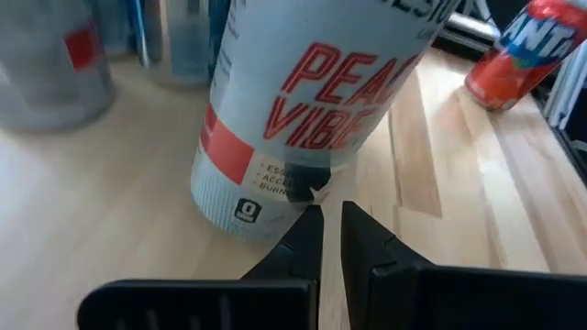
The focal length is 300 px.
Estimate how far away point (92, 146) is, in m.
0.142
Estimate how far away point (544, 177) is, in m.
0.304
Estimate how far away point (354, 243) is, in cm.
7.4
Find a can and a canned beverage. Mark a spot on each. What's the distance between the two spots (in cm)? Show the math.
Can: at (171, 19), depth: about 14.5 cm
Canned beverage: at (545, 33), depth: about 28.8 cm
Difference across the image: about 31.1 cm
Depth difference = 28.8 - 14.5 = 14.3 cm
Distance = sqrt(difference across the image^2 + depth difference^2) = sqrt(31.1^2 + 14.3^2) = 34.2 cm
